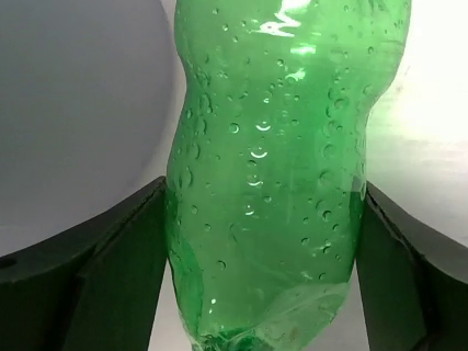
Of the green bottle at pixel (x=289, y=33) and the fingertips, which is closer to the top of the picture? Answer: The green bottle at pixel (x=289, y=33).
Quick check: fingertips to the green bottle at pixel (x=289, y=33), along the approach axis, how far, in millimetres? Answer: Roughly 7 millimetres.
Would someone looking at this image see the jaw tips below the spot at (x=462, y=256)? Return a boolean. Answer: False.
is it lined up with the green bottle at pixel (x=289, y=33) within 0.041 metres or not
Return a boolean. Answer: False
